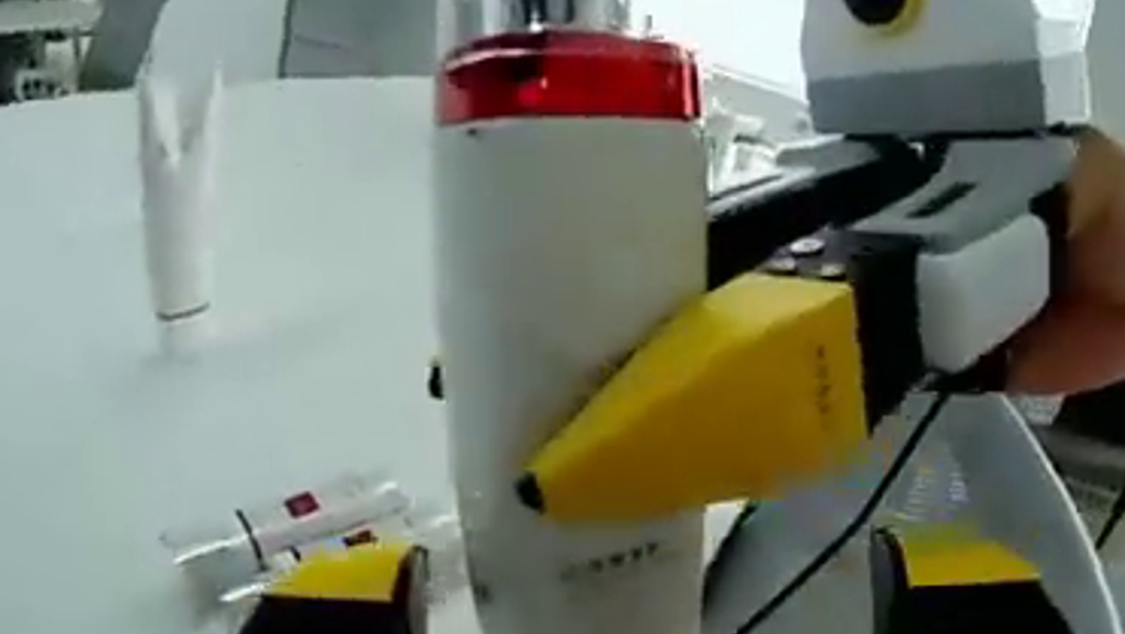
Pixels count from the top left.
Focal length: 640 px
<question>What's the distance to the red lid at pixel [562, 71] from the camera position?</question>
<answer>Roughly 8.1 centimetres.</answer>
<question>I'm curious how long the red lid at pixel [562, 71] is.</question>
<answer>About 3.7 centimetres.</answer>
